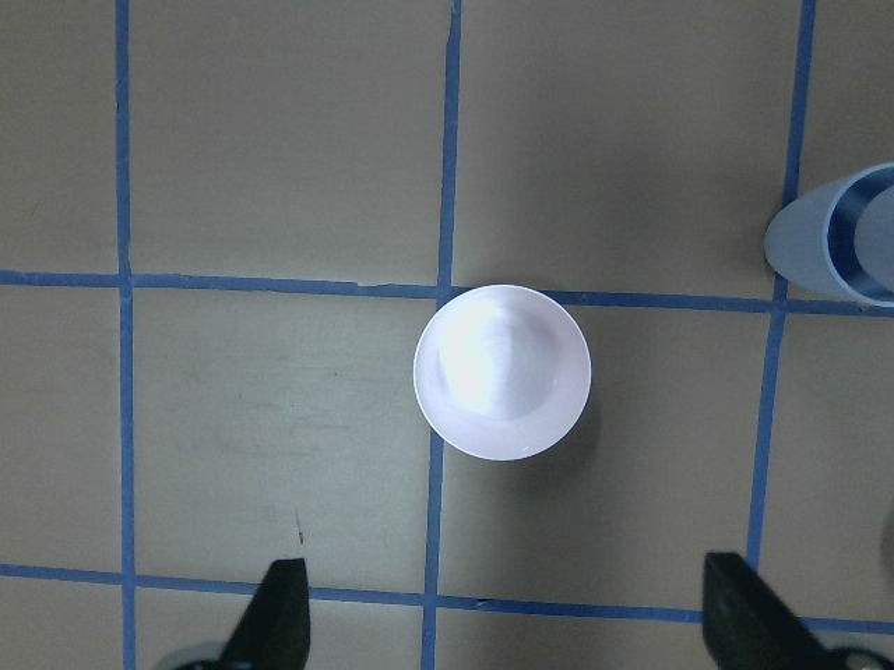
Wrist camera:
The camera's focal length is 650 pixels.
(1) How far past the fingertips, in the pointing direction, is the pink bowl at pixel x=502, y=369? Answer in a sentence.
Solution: Projected onto the approach axis, the distance from the fingertips to the pink bowl at pixel x=502, y=369 comes to 12.3 inches.
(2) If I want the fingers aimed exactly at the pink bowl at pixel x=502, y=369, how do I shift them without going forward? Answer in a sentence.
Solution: For a straight-on approach to the pink bowl at pixel x=502, y=369, shift the end effector 1.0 inches right and 0.1 inches up.
